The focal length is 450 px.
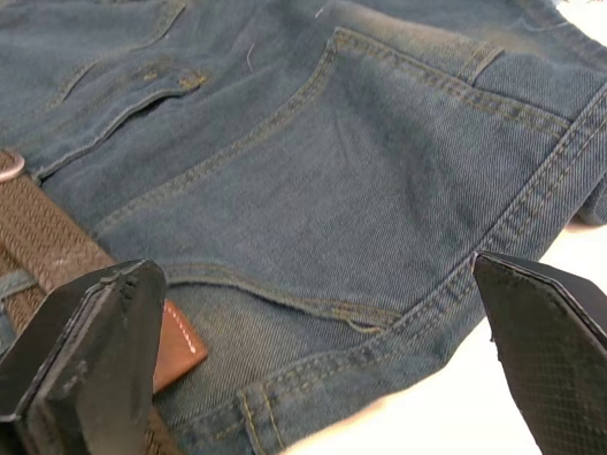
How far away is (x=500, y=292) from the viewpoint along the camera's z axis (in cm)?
9.1

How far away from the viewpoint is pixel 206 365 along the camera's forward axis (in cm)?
16.1

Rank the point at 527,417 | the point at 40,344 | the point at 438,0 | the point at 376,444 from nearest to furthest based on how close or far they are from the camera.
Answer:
the point at 40,344 → the point at 527,417 → the point at 376,444 → the point at 438,0

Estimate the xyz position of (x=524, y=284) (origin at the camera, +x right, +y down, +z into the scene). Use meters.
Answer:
(0.040, 0.010, 0.081)

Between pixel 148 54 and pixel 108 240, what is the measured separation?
0.16 meters

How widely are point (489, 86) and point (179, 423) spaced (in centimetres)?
19.5

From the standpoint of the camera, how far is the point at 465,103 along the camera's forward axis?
0.21m

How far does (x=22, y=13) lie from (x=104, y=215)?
0.761 feet

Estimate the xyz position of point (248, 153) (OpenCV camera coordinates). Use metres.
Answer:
(-0.029, -0.039, 0.238)

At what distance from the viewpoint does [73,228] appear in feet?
0.61

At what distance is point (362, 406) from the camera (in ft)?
0.52

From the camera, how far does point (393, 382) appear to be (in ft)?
0.54

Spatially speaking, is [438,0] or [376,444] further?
[438,0]

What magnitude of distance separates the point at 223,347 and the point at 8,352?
110 millimetres

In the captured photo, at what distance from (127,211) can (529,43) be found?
27.3 centimetres

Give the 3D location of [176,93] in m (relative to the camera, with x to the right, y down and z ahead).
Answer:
(-0.076, -0.080, 0.268)

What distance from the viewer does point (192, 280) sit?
18.6 cm

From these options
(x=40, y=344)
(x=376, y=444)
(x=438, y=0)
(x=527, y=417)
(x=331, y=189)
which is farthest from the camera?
(x=438, y=0)

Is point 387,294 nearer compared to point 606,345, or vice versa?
point 606,345

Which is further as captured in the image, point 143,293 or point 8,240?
point 8,240

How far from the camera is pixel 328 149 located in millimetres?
235

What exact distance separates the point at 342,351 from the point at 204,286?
62 millimetres

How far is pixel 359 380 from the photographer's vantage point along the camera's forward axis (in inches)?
6.36
